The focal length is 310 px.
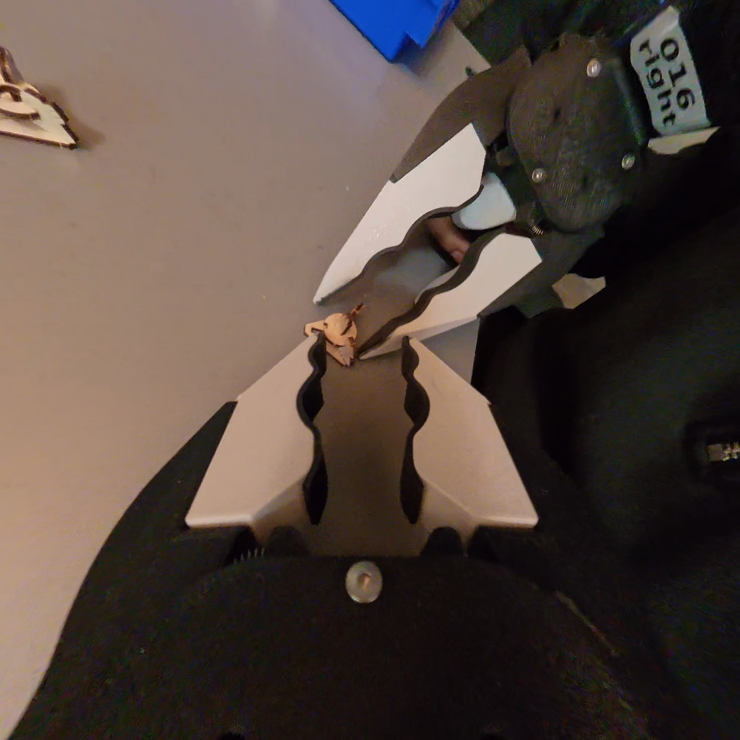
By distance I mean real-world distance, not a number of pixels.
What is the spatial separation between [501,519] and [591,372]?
0.15 meters

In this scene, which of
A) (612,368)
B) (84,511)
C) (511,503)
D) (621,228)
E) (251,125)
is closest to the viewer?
(511,503)

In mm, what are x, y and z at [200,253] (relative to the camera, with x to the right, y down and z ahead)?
(-79, -55, 145)

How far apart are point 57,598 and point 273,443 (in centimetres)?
8.4

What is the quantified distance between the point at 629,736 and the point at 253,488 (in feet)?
0.22

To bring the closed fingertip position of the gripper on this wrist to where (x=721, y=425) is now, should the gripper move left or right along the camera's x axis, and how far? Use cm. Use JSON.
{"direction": "right", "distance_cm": 13.7}

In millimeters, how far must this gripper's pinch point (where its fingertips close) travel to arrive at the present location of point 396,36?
298

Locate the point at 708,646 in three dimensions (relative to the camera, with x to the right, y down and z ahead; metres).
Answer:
(0.117, 0.096, 0.108)

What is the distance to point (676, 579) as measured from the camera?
4.69 inches

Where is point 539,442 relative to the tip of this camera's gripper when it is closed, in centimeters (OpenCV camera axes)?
(10.0, 5.7, 3.0)

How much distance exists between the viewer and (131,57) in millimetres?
157

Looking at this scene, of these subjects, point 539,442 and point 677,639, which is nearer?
point 677,639

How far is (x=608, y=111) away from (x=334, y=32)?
0.25m

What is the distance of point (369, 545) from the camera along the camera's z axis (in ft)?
0.47

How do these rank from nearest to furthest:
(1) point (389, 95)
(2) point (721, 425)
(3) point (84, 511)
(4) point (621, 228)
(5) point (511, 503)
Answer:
(5) point (511, 503) → (3) point (84, 511) → (2) point (721, 425) → (4) point (621, 228) → (1) point (389, 95)

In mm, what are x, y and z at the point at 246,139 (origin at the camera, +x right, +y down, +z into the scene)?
(-71, -133, 179)

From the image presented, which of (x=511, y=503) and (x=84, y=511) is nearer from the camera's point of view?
(x=511, y=503)

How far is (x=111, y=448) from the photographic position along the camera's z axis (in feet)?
0.35

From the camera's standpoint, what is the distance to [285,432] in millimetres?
83

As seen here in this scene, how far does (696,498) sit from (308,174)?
24.7cm

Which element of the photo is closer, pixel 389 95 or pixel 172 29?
pixel 172 29

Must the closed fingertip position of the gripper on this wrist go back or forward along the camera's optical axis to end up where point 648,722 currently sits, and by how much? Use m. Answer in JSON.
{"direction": "back", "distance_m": 0.115}

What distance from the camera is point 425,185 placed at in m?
0.14

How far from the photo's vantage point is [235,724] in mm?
37

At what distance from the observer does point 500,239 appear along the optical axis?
147 millimetres

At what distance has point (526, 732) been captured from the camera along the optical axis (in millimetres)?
37
